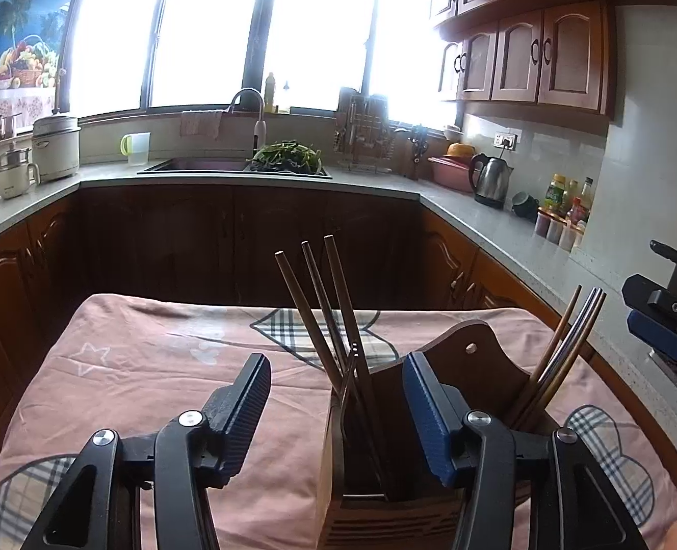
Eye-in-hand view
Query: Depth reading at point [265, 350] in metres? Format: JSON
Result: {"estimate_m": 0.373}
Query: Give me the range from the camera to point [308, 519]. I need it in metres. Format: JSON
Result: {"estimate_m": 0.194}
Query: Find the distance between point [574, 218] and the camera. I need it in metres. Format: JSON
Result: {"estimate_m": 0.864}
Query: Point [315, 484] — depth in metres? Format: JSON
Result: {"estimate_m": 0.224}
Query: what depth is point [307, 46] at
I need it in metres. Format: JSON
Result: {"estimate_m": 1.472}
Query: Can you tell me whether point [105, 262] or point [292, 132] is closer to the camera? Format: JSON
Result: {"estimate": "point [105, 262]"}
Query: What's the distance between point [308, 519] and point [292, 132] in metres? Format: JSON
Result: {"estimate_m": 1.618}
